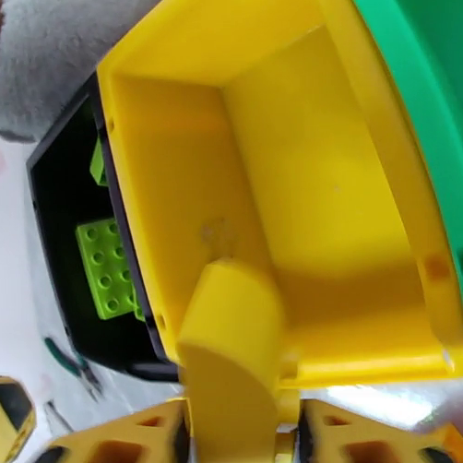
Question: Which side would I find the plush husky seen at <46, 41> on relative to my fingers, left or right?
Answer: Left.

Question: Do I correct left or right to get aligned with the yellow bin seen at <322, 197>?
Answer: Right.

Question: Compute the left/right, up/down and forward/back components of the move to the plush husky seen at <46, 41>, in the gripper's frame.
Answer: 0.114 meters left, 0.093 meters up, 0.153 meters forward.

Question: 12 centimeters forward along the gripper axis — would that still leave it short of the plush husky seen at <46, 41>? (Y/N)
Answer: Y.

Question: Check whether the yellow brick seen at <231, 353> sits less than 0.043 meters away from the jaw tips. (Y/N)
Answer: Y.

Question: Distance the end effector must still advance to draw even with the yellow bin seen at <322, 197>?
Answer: 0.115 meters.

